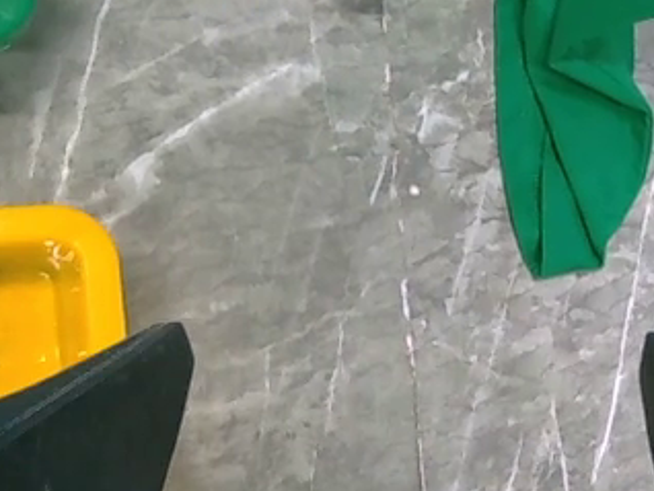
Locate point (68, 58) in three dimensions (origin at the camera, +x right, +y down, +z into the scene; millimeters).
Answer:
(-99, -73, 330)

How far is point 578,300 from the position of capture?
0.404 m

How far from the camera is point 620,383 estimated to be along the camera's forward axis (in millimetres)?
408

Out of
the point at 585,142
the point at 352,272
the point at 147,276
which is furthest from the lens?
the point at 585,142

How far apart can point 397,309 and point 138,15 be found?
16.6 cm

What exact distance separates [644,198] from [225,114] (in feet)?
0.767

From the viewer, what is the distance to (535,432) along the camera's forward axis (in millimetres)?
386

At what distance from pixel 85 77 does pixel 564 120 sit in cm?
22.3

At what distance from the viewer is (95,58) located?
0.333 m

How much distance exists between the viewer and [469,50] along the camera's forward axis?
398mm

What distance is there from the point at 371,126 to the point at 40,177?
0.462ft

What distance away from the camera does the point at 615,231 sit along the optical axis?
1.371 ft

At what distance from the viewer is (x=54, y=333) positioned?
12.22 inches

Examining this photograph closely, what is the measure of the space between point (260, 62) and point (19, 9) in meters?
0.114

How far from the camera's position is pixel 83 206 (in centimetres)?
32.5

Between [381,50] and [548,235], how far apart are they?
0.394ft

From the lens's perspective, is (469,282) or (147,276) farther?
(469,282)

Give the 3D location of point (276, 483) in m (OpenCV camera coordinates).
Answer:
(-0.020, 0.099, 0.339)

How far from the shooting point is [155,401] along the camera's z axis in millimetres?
137

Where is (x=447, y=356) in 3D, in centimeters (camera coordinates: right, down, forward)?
(5.7, 5.2, 37.3)

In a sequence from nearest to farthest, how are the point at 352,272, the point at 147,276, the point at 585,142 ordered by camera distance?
the point at 147,276 → the point at 352,272 → the point at 585,142

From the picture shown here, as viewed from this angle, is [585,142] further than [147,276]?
Yes

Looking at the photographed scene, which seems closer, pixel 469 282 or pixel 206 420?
pixel 206 420
